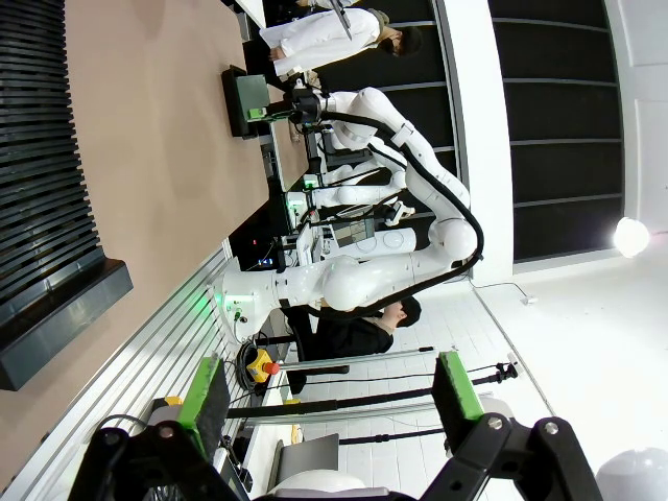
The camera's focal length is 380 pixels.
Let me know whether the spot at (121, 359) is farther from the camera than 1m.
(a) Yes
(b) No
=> (b) No
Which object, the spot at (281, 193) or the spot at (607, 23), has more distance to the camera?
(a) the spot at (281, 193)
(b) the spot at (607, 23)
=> (b) the spot at (607, 23)
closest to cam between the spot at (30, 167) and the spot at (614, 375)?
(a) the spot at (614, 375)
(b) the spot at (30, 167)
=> (b) the spot at (30, 167)
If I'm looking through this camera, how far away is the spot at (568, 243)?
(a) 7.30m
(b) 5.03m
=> (b) 5.03m
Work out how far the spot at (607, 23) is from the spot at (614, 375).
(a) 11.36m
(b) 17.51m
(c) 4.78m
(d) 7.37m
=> (c) 4.78m
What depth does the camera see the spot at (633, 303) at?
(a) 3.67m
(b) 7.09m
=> (a) 3.67m
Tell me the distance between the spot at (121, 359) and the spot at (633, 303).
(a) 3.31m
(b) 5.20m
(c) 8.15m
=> (b) 5.20m
